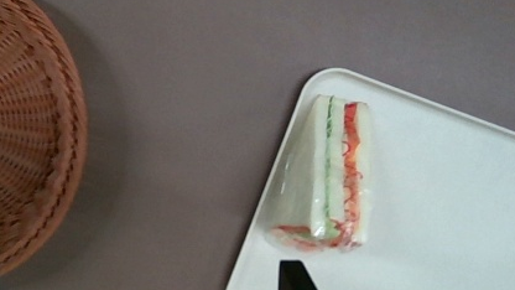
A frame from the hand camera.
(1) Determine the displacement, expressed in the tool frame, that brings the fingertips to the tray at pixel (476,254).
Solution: right: 27.5cm, down: 13.2cm, forward: 26.9cm
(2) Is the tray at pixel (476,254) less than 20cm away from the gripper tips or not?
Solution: no
